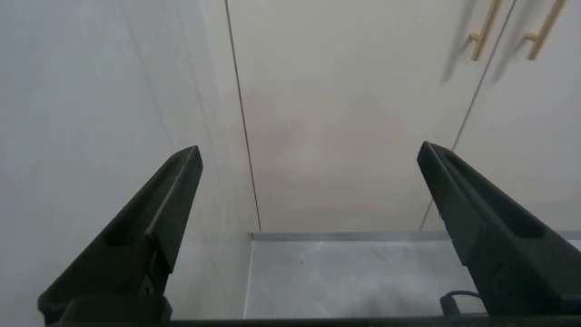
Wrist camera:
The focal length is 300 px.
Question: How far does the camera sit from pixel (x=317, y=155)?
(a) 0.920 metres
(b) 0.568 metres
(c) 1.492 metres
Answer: b

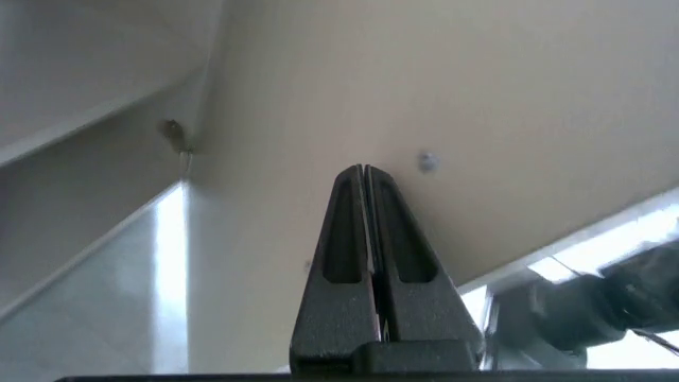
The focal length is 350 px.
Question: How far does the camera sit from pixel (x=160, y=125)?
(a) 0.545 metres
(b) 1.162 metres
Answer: a

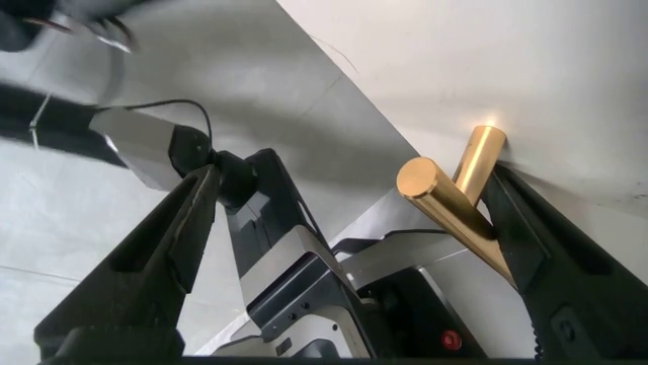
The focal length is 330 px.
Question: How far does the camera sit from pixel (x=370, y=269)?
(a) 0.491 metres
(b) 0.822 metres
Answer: b

